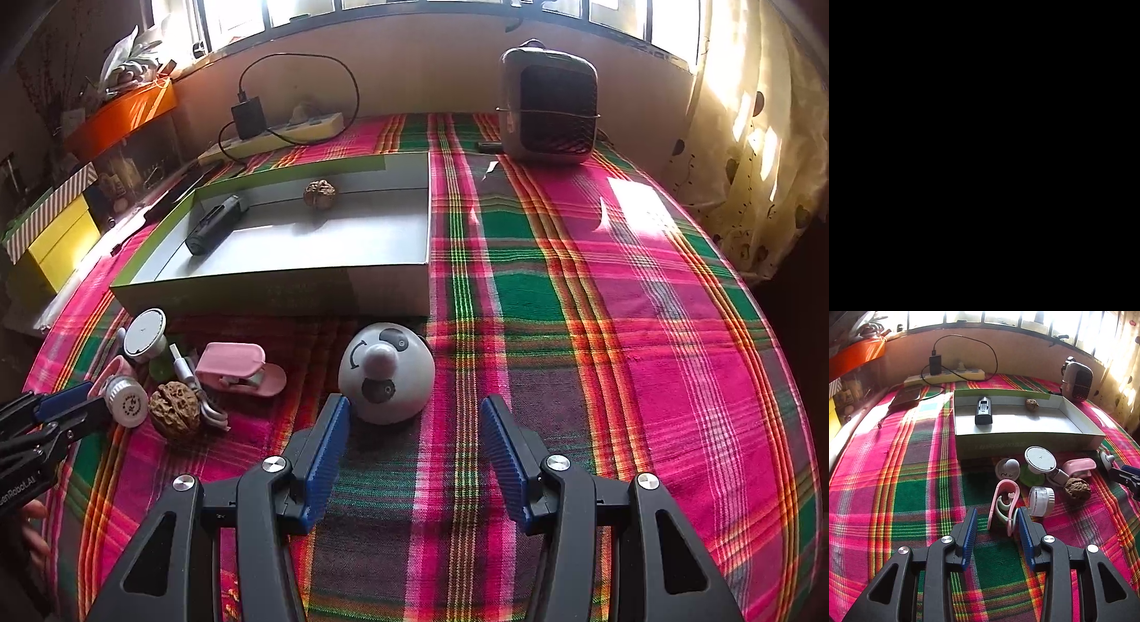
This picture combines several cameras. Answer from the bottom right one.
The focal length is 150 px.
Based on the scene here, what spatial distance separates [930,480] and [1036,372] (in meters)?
0.628

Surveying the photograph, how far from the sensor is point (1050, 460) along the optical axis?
13.8cm

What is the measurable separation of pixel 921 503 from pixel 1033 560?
11.4cm

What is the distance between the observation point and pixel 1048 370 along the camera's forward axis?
0.512 metres

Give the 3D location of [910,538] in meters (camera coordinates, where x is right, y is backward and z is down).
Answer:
(-0.068, -0.109, 0.063)

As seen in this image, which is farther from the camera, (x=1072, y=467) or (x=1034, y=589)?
(x=1072, y=467)

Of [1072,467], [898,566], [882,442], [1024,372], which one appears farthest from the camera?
[1024,372]

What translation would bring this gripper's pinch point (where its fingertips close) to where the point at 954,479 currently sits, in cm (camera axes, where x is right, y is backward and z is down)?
(-4.3, -2.6, -2.7)

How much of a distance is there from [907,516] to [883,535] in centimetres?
3.4

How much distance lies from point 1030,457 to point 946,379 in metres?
0.395

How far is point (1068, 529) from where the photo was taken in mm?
119

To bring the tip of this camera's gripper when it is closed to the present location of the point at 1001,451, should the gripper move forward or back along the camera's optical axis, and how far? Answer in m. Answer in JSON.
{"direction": "forward", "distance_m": 0.047}

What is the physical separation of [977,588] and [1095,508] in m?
0.156

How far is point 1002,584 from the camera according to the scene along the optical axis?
88 mm

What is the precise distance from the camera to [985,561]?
0.102 metres

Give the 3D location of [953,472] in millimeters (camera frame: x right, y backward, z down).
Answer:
(-34, -161, 7)

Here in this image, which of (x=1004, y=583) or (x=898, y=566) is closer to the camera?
(x=898, y=566)

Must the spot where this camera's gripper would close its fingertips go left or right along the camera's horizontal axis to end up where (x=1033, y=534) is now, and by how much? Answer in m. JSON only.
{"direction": "right", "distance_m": 0.018}

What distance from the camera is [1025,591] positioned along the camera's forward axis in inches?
3.26

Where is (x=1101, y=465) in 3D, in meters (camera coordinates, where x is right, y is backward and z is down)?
(0.190, -0.186, -0.004)

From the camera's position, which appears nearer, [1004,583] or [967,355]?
[1004,583]

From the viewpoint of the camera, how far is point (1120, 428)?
32.9 centimetres

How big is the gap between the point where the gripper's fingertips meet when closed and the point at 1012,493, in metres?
0.022

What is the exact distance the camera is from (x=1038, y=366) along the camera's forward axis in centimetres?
49.7

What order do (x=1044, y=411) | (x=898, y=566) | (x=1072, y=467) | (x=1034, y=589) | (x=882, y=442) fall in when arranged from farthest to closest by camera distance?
1. (x=1044, y=411)
2. (x=882, y=442)
3. (x=1072, y=467)
4. (x=1034, y=589)
5. (x=898, y=566)

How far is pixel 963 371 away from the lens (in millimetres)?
403

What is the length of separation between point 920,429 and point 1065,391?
0.407m
